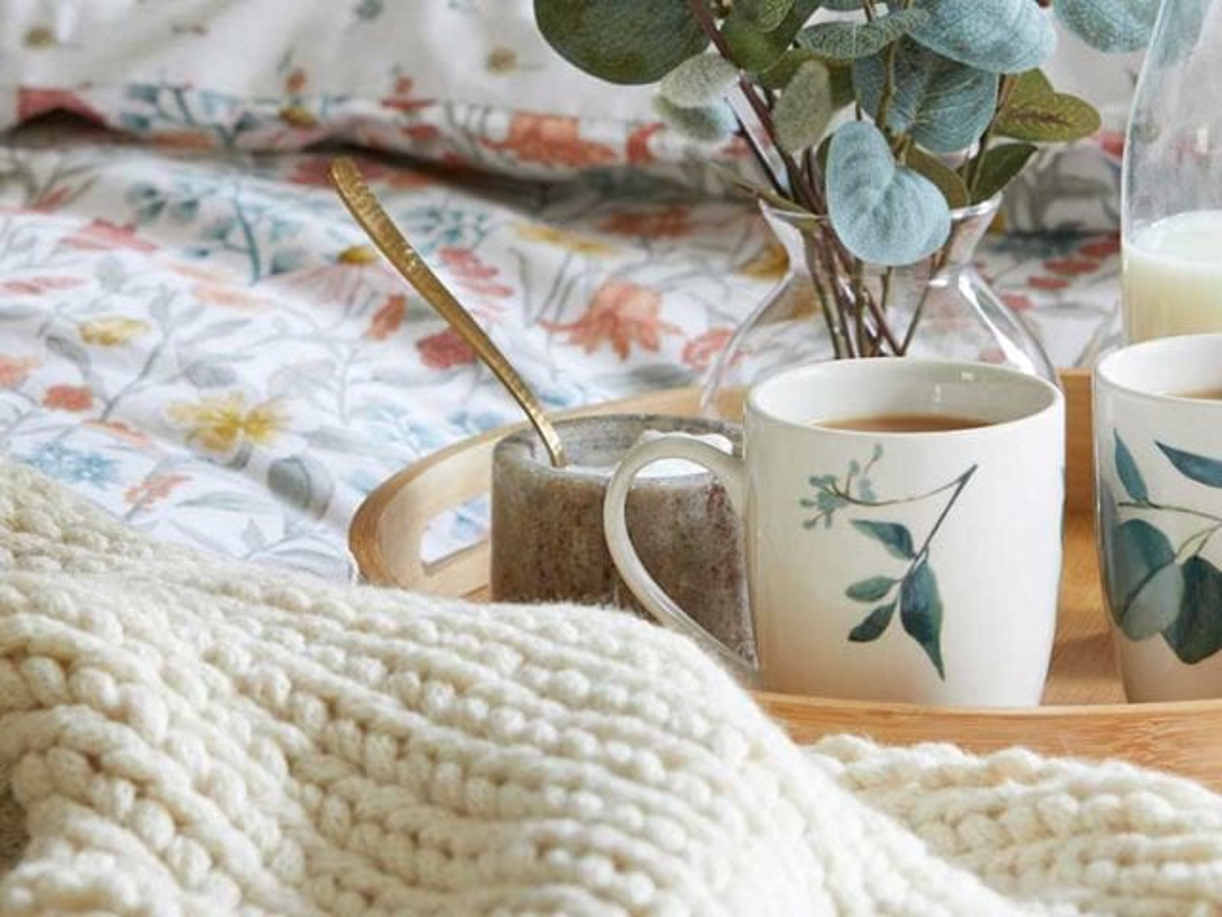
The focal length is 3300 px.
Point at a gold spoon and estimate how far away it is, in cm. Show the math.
Position in the image: (438, 295)
Opposite edges: (331, 165), (564, 463)
Size in the image = √((564 − 331)² + (463 − 165)²) = 378 px
Actual size ≈ 11.1 cm
Distance from the camera = focal length × actual size / size in the image = 3300 × 11.1 / 378 = 96.9 cm
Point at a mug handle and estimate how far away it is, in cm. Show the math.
Position in the image: (632, 558)
Opposite edges: (653, 440), (741, 679)
Size in the image = √((741 − 653)² + (679 − 440)²) = 255 px
Actual size ≈ 6.7 cm
Distance from the camera = focal length × actual size / size in the image = 3300 × 6.7 / 255 = 86.7 cm
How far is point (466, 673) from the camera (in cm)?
75.9
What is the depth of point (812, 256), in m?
0.976
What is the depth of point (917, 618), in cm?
83.5
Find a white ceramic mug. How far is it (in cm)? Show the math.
Position in the image: (886, 532)
Opposite edges: (604, 509), (1058, 547)
Size in the image = √((1058 − 604)² + (547 − 509)²) = 456 px
Actual size ≈ 11.6 cm
Distance from the camera = focal length × actual size / size in the image = 3300 × 11.6 / 456 = 83.9 cm
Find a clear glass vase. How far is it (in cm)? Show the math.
Position in the image: (904, 300)
Opposite edges: (736, 331), (995, 297)
Size in the image = √((995 − 736)² + (331 − 297)²) = 261 px
Actual size ≈ 7.8 cm
Distance from the camera = focal length × actual size / size in the image = 3300 × 7.8 / 261 = 98.6 cm
